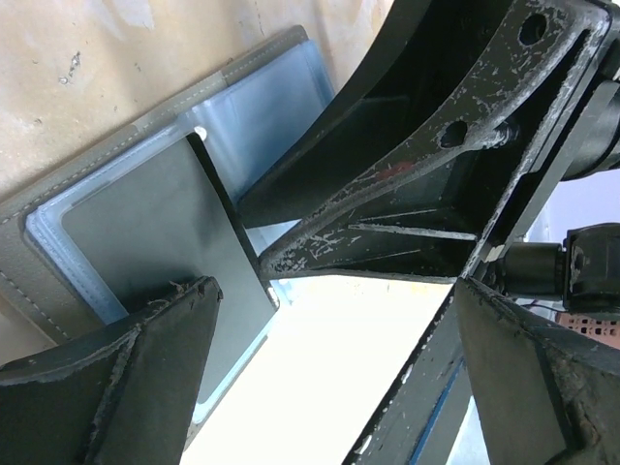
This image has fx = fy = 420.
the surface at (65, 312) depth value: 0.127 meters
the surface at (317, 93) depth value: 0.215 meters
the surface at (9, 133) depth value: 0.116 meters
the surface at (158, 174) depth value: 0.149 meters
the surface at (162, 328) depth value: 0.105 meters
the surface at (92, 291) depth value: 0.133 meters
